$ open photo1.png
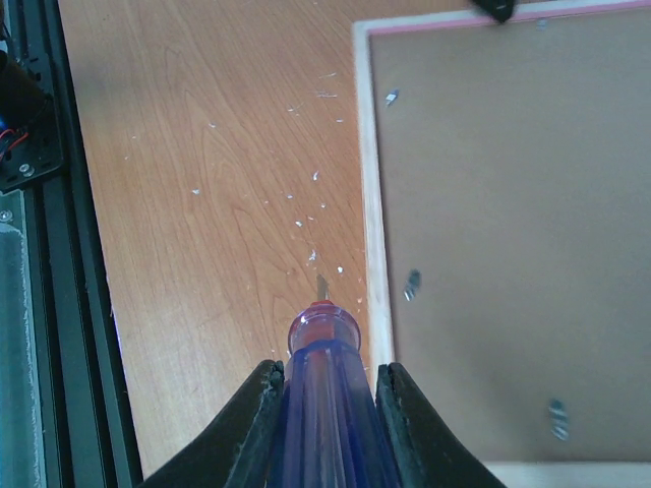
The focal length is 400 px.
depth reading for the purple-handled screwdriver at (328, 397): 7.7 centimeters
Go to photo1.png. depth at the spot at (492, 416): 26.1 centimeters
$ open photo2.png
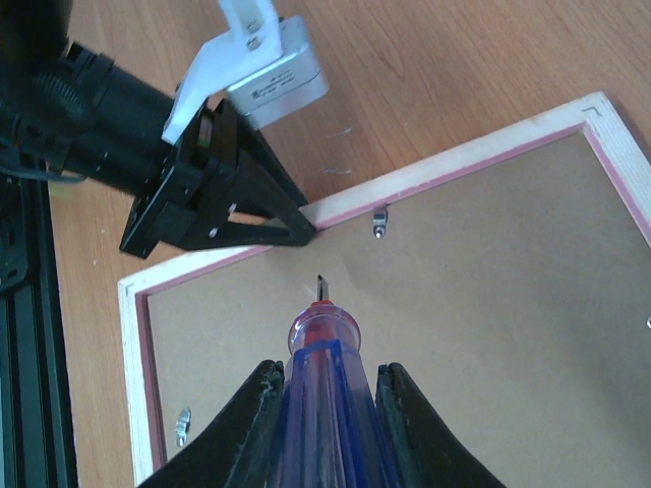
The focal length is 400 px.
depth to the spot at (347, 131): 28.5 centimeters
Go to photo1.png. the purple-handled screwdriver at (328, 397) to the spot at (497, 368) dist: 23.8 centimeters
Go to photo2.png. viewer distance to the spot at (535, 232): 22.8 centimeters
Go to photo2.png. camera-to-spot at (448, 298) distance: 23.3 centimeters
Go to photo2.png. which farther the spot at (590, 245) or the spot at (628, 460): The spot at (590, 245)
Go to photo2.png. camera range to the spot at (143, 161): 19.1 centimeters
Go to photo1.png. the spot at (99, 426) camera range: 28.8 centimeters
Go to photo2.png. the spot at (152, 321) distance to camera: 29.4 centimeters
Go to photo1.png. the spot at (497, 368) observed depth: 27.4 centimeters
